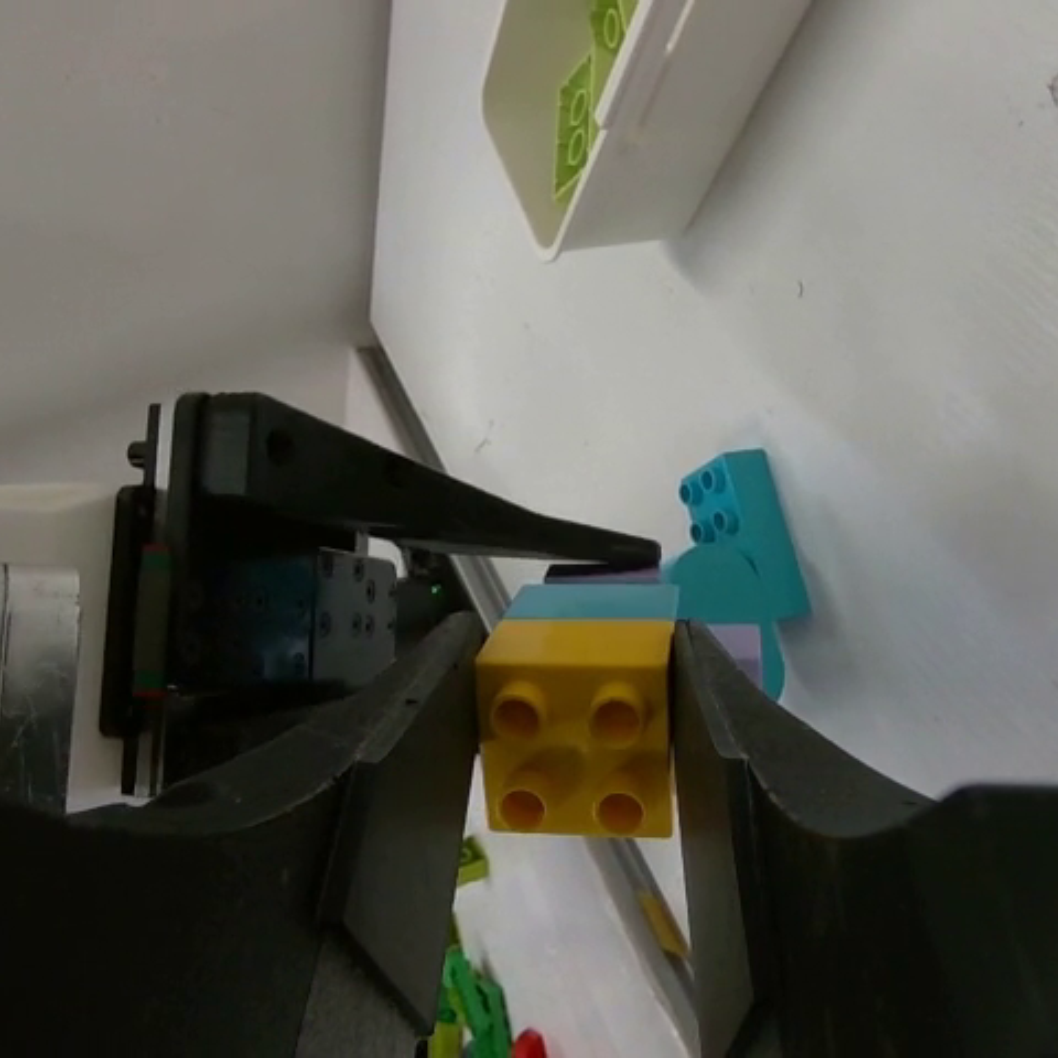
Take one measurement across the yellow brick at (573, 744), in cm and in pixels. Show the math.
Actual size ≈ 3.5 cm
Endpoints: (573, 833), (575, 622)
Size in the image = √((575 - 573)² + (833 - 622)²) = 211 px
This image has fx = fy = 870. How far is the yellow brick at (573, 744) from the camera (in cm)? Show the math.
Depth = focal length × actual size / size in the image = 870 × 3.5 / 211 = 14.4 cm
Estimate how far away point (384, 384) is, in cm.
76.2
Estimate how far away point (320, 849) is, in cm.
6.7
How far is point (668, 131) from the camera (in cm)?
29.2
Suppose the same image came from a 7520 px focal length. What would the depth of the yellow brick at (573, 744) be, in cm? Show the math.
Depth = focal length × actual size / size in the image = 7520 × 3.5 / 211 = 124.7 cm
